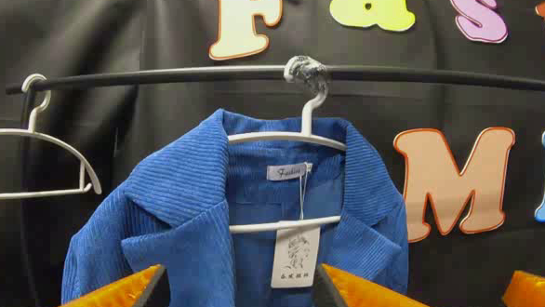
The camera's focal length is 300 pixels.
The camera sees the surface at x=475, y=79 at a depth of 0.276 meters.
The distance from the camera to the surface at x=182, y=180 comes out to 0.184 meters.
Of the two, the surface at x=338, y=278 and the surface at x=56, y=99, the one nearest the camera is the surface at x=338, y=278.
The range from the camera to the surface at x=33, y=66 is 0.456 meters.
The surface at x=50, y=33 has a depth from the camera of 0.496 meters.
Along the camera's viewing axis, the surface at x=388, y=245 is 0.261 meters out.
